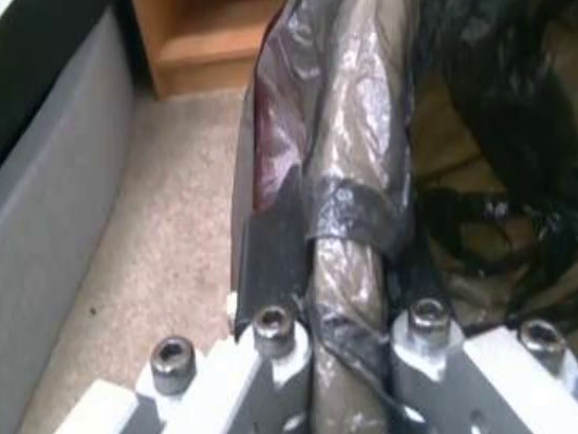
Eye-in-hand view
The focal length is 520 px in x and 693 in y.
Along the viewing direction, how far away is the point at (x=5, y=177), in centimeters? around 61.0 cm
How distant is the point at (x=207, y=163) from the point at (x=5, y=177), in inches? around 15.2 in
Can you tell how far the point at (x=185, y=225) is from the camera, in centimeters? around 84.2 cm
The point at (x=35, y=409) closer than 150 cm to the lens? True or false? true
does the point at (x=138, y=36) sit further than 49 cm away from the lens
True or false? true
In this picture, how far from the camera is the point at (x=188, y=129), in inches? around 40.2 in
